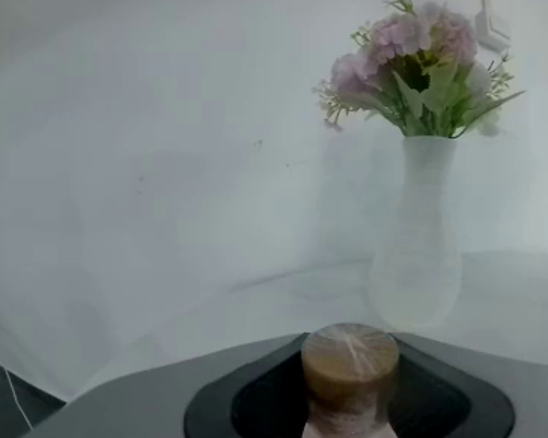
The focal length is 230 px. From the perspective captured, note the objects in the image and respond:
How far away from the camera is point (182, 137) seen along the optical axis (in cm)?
45.6

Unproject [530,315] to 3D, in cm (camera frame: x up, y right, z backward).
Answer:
(-14.9, 35.6, -17.7)

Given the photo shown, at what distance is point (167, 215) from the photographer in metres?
0.488

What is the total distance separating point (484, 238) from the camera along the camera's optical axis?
40.6 cm

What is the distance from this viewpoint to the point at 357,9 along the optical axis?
356mm

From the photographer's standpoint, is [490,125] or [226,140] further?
[226,140]

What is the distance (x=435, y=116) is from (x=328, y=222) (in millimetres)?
311

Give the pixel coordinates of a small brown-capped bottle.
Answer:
(348, 381)

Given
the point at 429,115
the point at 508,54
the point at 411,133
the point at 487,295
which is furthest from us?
the point at 508,54

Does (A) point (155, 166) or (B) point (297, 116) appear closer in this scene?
(B) point (297, 116)

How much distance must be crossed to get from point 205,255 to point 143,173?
0.704 ft

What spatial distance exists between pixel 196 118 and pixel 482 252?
2.412ft

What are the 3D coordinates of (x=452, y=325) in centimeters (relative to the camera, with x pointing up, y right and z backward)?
(-14.1, 21.5, -21.1)

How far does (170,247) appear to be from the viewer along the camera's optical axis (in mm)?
501

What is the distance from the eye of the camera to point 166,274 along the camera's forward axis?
1.691 feet

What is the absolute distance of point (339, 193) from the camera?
433 millimetres

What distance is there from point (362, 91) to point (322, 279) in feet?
0.926

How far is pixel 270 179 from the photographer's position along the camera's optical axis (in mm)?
448
